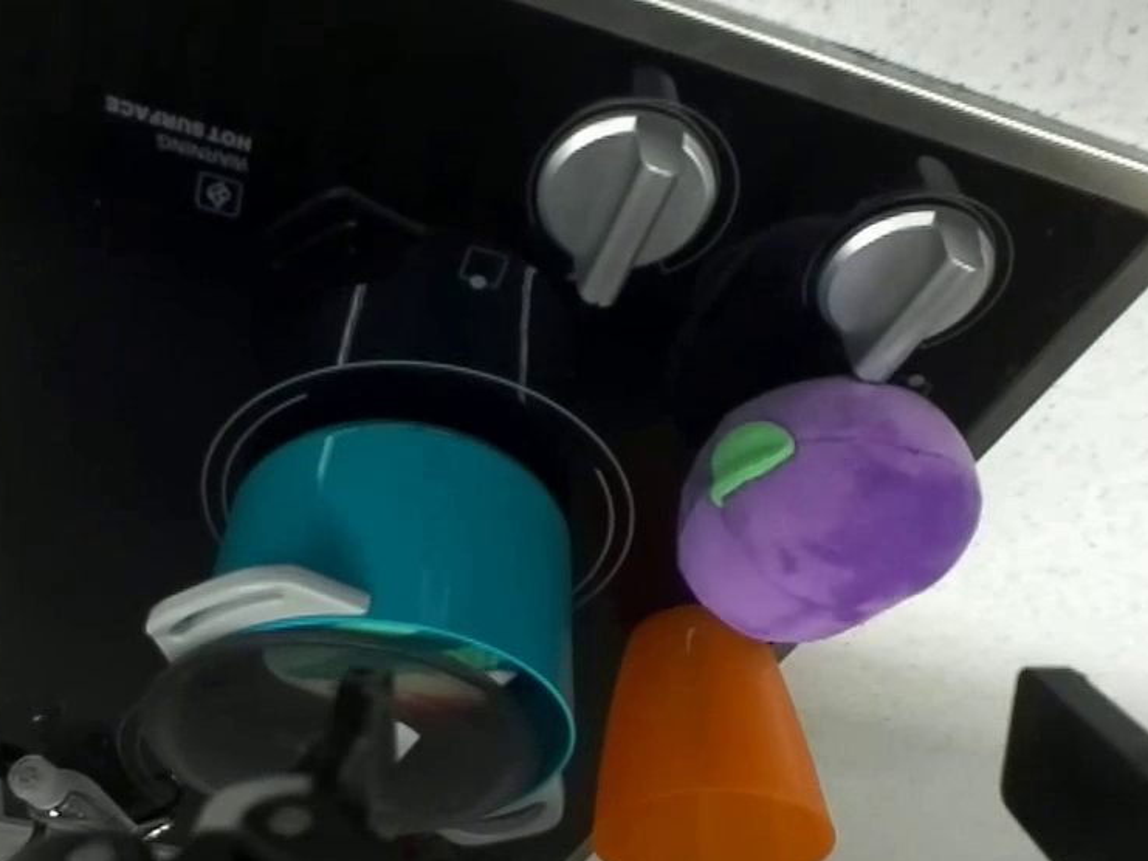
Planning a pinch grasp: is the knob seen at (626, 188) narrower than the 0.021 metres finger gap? no
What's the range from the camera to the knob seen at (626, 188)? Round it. 26 centimetres
